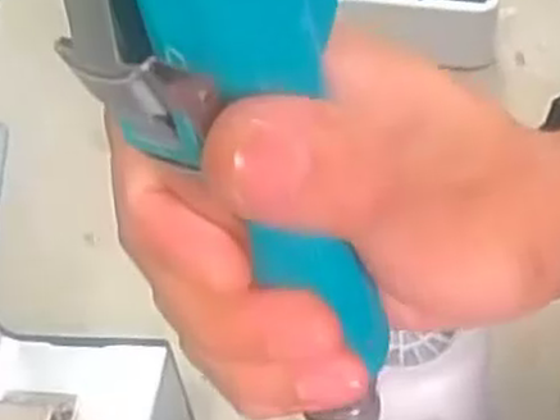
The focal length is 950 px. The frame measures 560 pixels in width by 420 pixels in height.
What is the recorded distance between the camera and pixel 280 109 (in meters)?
0.167

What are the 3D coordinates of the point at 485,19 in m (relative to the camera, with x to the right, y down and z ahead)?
(0.098, -0.091, 0.451)

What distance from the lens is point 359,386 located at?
0.218m

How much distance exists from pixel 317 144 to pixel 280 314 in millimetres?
49

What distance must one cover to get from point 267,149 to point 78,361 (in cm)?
16.8

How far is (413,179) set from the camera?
183mm

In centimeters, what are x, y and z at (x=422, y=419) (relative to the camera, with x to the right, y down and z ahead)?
(4.5, 6.6, 30.1)

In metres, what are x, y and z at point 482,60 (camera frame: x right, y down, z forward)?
(0.102, -0.075, 0.478)

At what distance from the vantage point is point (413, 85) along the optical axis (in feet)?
0.686

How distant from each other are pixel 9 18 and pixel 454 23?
0.258m

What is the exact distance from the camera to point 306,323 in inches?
8.10

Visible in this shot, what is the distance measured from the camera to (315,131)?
6.70 inches

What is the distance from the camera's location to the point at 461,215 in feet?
0.652

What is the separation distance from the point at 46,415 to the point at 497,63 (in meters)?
0.306

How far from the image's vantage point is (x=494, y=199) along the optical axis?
0.208m

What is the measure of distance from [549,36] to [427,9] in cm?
7.1

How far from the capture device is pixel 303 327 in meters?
0.205
